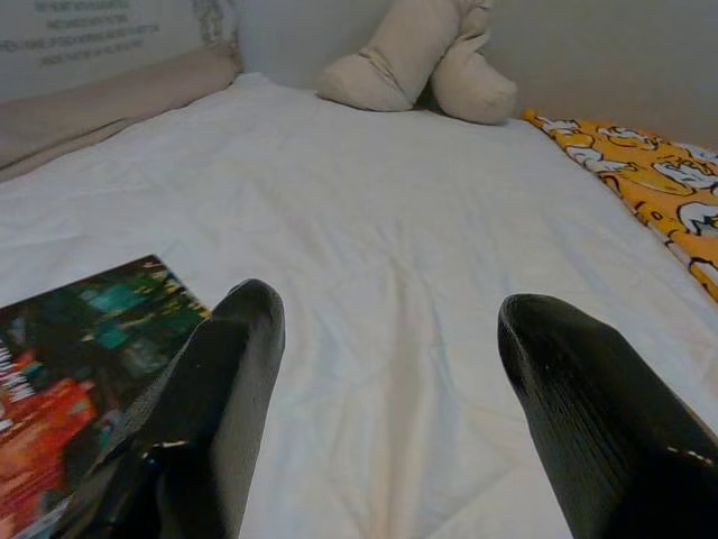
the spot at pixel 605,236 camera distance: 58.8 centimeters.
farther of the spot at pixel 603,340 and the spot at pixel 496,493: The spot at pixel 496,493.
direct distance the spot at pixel 311,355–the spot at pixel 496,493: 14.5 centimeters.
the spot at pixel 323,76 camera distance: 105.7 centimeters.
distance from camera to the spot at pixel 103,426: 23.7 centimeters.
the spot at pixel 334,189 distance from lens: 60.6 centimeters.
d(the spot at pixel 323,76, the spot at pixel 605,236): 73.6 centimeters.
